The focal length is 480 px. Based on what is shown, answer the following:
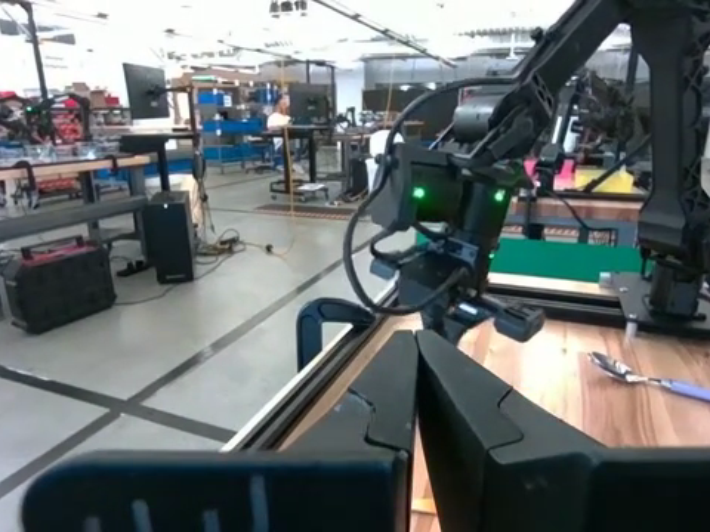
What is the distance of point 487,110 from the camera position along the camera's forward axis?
418 mm

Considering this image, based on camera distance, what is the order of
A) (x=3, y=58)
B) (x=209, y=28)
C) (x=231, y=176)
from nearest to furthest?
(x=3, y=58) → (x=209, y=28) → (x=231, y=176)

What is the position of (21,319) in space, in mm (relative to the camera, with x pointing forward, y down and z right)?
(2670, 296, -1827)

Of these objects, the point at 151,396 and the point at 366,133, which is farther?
the point at 366,133

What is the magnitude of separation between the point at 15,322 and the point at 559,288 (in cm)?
310.5

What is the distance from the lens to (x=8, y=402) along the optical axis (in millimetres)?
2028

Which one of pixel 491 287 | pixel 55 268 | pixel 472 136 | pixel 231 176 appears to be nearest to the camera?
pixel 472 136

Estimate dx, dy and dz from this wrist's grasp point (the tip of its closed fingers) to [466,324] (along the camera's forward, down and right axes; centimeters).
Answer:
(35.5, 3.7, 9.5)

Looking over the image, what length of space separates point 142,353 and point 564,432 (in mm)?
2641

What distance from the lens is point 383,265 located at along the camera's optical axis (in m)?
0.498

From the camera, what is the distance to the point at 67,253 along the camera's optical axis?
280.3 centimetres

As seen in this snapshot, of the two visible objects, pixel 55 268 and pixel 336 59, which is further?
pixel 336 59

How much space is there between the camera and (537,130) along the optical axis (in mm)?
430

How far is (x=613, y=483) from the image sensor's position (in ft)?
0.114

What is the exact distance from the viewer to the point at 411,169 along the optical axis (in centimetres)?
40.6

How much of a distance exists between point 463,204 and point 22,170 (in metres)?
3.235

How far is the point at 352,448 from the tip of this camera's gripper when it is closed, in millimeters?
54

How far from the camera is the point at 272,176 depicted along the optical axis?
6.232 meters

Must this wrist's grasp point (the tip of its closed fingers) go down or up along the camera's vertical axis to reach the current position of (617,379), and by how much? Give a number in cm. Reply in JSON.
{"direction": "down", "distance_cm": 10.1}

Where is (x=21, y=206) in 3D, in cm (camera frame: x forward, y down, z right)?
(365.0, -44.8, -249.3)

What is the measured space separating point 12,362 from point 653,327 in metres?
2.744

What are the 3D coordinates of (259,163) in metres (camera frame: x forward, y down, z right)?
(6.117, -1.300, -1.200)

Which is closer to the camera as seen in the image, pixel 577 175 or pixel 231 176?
pixel 577 175

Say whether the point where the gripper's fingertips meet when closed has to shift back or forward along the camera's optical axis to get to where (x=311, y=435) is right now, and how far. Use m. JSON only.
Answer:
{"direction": "back", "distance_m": 0.048}

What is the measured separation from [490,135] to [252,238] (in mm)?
4374

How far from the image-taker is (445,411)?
2.97 inches

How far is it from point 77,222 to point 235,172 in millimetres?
3002
